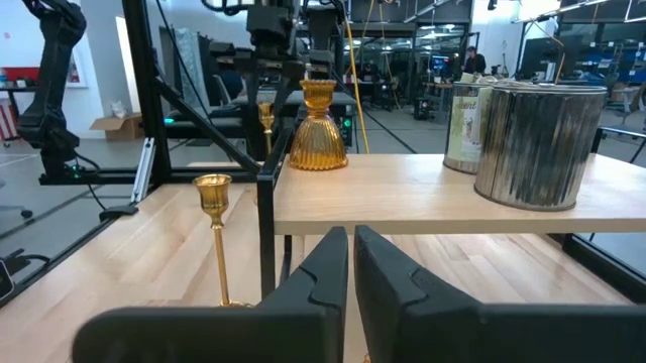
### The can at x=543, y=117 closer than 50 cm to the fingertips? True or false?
True

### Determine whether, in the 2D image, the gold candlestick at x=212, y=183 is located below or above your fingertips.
Above

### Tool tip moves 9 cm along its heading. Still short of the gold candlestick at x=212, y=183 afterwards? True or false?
True

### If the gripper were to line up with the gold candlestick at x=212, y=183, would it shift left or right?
Left

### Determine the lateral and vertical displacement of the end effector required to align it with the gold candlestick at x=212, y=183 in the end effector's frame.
Left 10.3 cm, then down 4.2 cm

